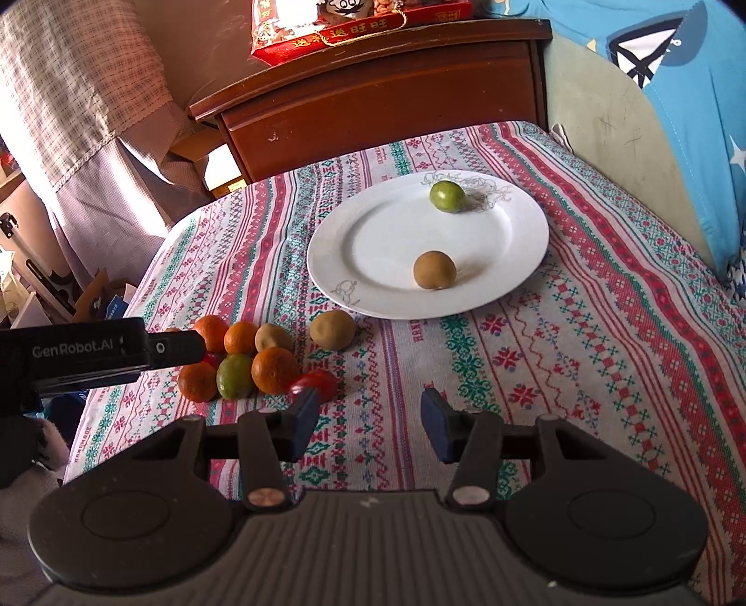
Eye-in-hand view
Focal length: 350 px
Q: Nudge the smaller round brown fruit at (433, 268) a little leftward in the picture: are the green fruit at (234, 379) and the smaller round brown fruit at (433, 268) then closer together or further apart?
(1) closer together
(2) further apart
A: (1) closer together
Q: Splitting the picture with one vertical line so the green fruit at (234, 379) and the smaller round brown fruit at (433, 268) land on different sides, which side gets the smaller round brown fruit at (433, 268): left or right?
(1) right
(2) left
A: (1) right
